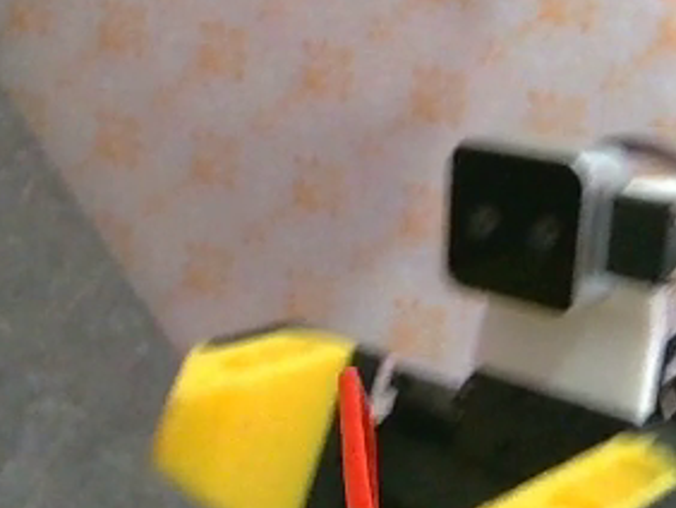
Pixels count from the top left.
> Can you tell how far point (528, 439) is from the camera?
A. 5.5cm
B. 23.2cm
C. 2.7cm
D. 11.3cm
B.
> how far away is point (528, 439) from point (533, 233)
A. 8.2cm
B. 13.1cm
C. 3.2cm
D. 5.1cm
D.
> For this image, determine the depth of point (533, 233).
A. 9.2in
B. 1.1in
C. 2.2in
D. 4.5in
A.
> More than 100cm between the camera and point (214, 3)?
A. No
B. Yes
A.
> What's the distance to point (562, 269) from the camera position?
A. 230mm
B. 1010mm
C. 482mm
A.
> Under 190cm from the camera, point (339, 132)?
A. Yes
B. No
A.
